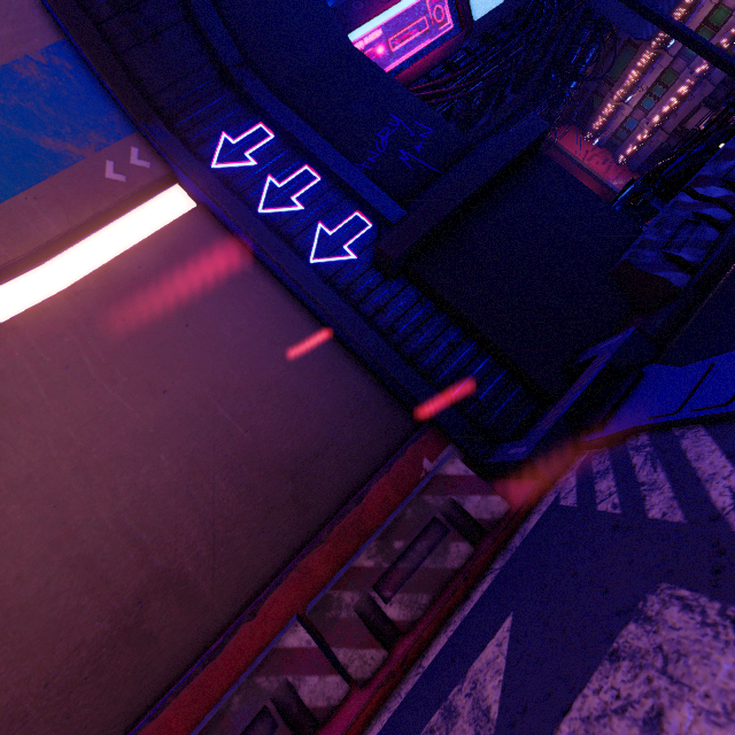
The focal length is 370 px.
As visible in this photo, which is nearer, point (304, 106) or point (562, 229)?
point (562, 229)

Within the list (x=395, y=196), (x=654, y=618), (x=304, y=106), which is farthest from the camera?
(x=304, y=106)

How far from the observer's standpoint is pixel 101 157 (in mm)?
6988

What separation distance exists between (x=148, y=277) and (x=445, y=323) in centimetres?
564

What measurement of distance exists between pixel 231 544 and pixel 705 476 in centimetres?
583

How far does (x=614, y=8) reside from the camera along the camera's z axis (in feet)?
79.8

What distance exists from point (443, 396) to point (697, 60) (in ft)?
159

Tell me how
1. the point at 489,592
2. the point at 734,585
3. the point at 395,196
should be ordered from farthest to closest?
the point at 395,196, the point at 489,592, the point at 734,585

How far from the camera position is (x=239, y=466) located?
612cm

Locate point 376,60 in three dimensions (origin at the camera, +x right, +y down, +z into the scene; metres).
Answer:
(0.24, -8.40, 10.05)

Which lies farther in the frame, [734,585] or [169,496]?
[169,496]

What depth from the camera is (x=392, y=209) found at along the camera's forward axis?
6926 millimetres

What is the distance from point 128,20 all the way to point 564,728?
35.3 ft

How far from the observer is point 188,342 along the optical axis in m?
6.69

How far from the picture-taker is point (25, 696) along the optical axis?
186 inches

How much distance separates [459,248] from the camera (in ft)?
21.7

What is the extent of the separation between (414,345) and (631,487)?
3.86 meters

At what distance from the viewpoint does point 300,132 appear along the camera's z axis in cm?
729

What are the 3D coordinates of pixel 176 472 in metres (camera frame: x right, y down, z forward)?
(-3.10, 1.70, 5.96)

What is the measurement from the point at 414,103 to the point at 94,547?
1016cm

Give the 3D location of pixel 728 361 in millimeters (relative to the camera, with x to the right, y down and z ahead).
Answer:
(3257, -57, 3314)

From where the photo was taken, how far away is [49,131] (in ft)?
21.7
